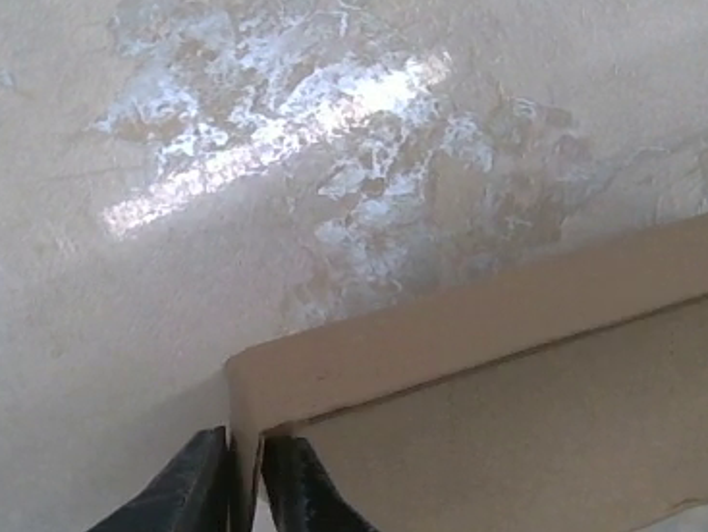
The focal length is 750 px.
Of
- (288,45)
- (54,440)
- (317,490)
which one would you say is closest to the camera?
(317,490)

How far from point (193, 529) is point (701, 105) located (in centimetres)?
25.6

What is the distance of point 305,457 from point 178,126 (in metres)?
0.142

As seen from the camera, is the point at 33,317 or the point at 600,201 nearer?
the point at 33,317

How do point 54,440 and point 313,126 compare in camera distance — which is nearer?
point 54,440

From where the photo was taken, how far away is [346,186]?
9.77 inches

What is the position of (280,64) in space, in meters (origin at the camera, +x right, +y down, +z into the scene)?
(-0.024, -0.064, 0.245)

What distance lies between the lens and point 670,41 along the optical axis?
0.924 feet

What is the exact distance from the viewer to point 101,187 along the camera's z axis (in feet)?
0.749

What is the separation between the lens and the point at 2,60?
8.76 inches

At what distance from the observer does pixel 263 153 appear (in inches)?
9.52

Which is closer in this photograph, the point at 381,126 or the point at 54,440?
the point at 54,440

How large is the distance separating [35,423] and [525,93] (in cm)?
19.4

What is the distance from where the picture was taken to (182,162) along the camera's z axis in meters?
0.235

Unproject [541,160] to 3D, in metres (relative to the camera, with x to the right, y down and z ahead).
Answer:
(0.064, -0.036, 0.267)

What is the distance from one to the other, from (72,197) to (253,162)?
57 mm

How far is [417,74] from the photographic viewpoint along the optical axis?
0.842 feet

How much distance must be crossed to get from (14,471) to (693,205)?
248 mm

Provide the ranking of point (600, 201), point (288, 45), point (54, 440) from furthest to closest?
point (600, 201)
point (288, 45)
point (54, 440)

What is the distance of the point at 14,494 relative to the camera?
8.53 inches

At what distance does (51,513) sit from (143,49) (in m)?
0.146

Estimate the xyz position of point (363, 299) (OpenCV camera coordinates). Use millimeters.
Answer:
(3, 11, 249)

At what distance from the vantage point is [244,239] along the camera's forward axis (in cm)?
23.9
